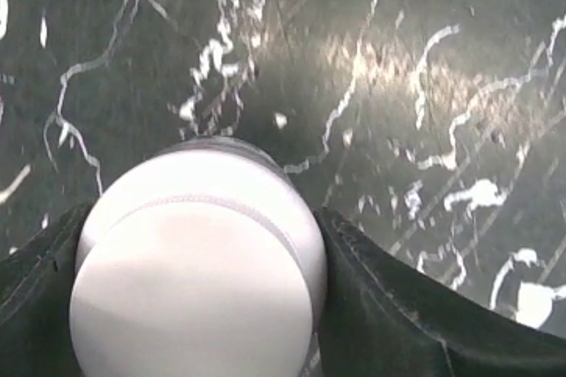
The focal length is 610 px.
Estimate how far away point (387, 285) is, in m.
0.094
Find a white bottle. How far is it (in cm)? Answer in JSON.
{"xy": [200, 284], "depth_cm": 9.8}
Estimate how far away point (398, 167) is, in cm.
23.8
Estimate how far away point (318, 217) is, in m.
0.135
